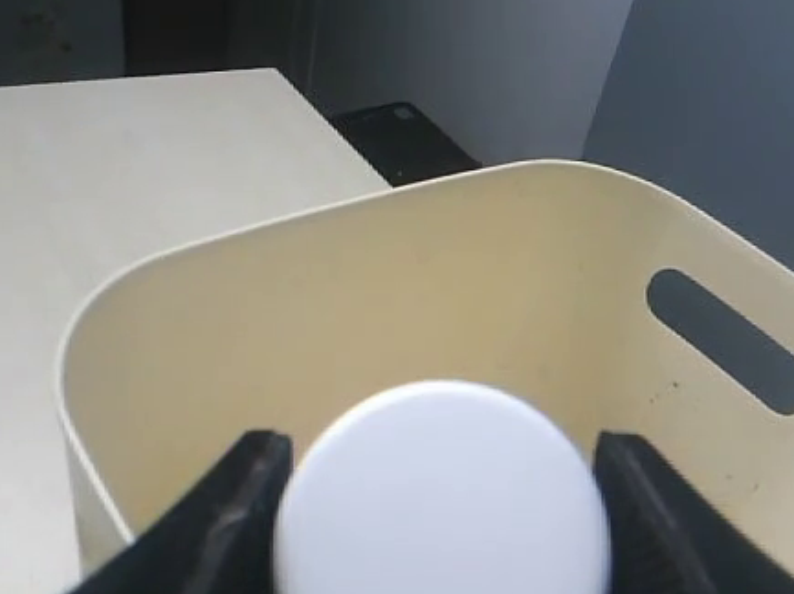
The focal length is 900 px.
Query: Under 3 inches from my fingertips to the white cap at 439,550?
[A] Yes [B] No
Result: [A]
